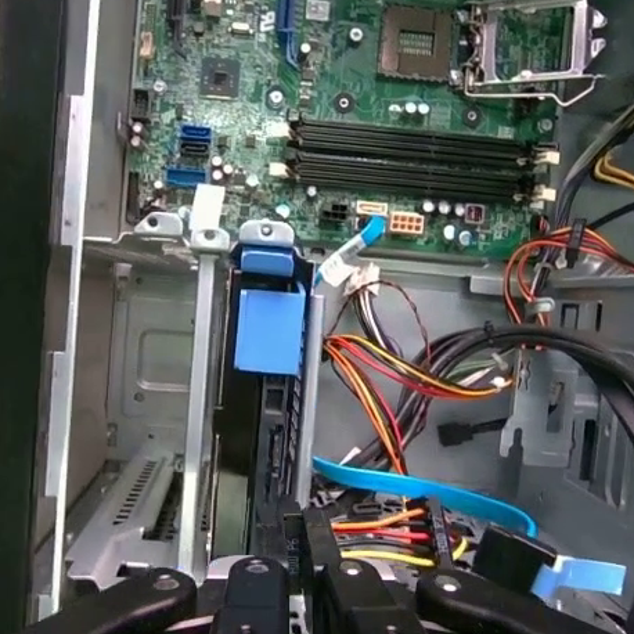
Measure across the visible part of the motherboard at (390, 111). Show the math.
True span: about 24.7 cm
Edge pixels: (131, 97), (555, 120)
Span in pixels = sqrt((555 - 131)^2 + (120 - 97)^2) = 425 px
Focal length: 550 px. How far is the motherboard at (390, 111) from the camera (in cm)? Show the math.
Depth = focal length * true span / span in pixels = 550 * 24.7 / 425 = 32.0 cm
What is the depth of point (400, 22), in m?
0.314
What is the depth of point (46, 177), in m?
0.158
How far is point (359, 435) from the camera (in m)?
0.338
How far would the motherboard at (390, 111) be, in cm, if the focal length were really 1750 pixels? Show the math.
Depth = focal length * true span / span in pixels = 1750 * 24.7 / 425 = 101.7 cm
